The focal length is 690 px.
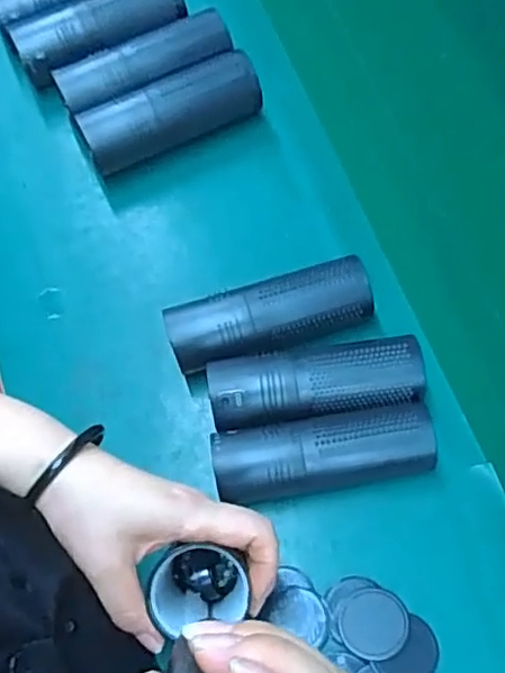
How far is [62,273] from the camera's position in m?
0.633

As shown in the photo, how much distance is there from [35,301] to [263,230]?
0.690 ft

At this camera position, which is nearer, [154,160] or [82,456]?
[82,456]

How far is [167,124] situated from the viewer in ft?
2.141

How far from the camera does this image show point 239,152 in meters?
0.691

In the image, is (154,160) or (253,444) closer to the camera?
(253,444)

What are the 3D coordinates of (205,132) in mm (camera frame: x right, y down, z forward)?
(-41, -186, 680)

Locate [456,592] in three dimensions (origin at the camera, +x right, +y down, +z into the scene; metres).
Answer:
(0.153, 0.193, 0.492)

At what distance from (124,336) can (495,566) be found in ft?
1.161

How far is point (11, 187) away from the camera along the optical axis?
0.676 m

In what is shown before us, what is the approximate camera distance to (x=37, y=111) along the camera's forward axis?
2.363 feet

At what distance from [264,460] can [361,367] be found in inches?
4.07

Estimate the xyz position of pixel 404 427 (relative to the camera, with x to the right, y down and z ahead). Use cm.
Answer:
(11.1, 6.8, 49.3)

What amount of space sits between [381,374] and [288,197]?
22.4cm

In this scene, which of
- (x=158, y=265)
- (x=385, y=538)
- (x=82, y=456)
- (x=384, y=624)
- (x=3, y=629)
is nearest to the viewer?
(x=3, y=629)

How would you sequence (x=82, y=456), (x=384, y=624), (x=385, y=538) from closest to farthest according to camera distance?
1. (x=82, y=456)
2. (x=384, y=624)
3. (x=385, y=538)

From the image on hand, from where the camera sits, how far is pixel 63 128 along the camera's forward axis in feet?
2.338

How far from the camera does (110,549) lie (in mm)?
343

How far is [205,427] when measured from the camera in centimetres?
56.9

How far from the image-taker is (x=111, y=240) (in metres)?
0.645

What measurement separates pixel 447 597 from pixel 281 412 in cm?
18.6

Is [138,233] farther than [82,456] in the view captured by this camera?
Yes

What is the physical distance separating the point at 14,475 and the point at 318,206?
407 mm
